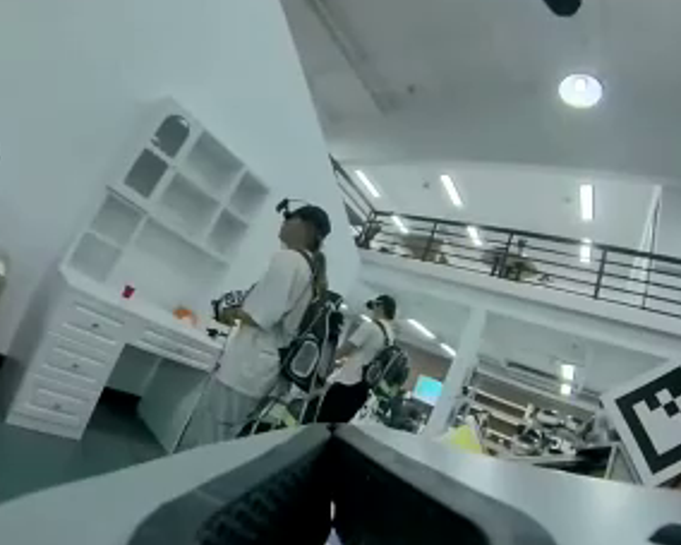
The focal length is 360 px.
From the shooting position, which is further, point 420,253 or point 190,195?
point 420,253

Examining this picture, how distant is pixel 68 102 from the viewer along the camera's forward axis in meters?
1.542

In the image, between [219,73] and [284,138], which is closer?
[219,73]

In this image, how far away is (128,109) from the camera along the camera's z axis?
5.909 ft

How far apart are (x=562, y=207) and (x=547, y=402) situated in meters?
3.770

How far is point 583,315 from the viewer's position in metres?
3.978

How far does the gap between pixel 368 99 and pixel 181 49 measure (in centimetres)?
546.7

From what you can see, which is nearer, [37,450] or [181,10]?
[37,450]

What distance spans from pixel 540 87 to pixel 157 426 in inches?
253.46

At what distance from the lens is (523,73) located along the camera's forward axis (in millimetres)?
4823

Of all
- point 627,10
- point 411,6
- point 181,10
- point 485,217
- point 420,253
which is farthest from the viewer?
point 485,217

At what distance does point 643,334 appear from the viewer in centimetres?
353.2

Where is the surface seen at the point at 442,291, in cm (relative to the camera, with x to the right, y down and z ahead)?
(146.8, 28.4, 513.3)

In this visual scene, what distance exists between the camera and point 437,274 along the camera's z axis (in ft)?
16.999

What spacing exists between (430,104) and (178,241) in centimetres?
574.9

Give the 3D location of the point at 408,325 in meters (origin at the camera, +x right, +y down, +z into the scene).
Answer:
(1.336, 1.039, 7.010)

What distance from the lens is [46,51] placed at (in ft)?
4.505

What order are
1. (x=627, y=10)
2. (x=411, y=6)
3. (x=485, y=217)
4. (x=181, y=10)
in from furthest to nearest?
(x=485, y=217)
(x=411, y=6)
(x=627, y=10)
(x=181, y=10)

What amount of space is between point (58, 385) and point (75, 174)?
1131 millimetres

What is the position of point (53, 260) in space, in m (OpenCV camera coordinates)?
(-1.605, -0.047, 1.697)

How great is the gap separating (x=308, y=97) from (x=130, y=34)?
149.9cm

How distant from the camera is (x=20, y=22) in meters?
1.218

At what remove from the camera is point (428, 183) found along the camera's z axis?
774.4cm
